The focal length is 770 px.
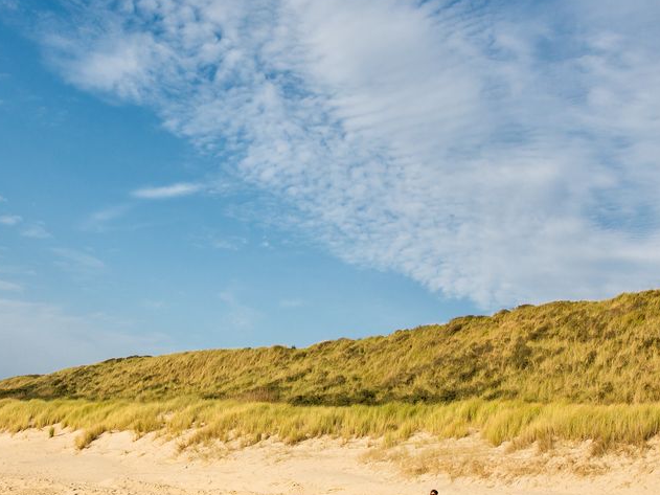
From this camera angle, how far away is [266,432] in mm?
19783

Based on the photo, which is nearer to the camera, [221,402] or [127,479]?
[127,479]

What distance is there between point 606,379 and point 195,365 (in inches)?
1045

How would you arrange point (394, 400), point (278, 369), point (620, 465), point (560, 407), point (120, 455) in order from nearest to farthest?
1. point (620, 465)
2. point (560, 407)
3. point (120, 455)
4. point (394, 400)
5. point (278, 369)

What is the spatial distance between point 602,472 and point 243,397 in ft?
52.7

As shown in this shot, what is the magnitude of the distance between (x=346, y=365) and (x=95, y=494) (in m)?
17.9

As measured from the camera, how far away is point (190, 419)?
2164 centimetres

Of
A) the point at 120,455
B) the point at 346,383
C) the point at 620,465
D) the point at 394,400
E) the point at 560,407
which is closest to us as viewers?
the point at 620,465

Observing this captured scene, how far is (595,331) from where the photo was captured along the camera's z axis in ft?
89.0

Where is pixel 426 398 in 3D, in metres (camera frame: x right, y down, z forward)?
(3.01, 4.80, 24.43)

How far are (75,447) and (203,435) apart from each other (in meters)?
4.67

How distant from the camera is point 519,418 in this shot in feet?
54.6

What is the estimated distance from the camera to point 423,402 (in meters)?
22.4

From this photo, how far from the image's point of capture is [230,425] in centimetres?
2045

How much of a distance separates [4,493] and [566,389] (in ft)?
48.5

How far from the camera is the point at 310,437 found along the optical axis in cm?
1910

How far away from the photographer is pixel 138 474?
1876cm

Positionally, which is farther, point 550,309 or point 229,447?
point 550,309

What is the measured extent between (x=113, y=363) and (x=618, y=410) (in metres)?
40.8

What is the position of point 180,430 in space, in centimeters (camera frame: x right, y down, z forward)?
(-418, 513, 2129)

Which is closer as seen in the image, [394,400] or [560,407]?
[560,407]

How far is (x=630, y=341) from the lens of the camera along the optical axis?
969 inches

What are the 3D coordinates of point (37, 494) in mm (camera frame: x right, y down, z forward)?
(-6303, 5332, 16302)
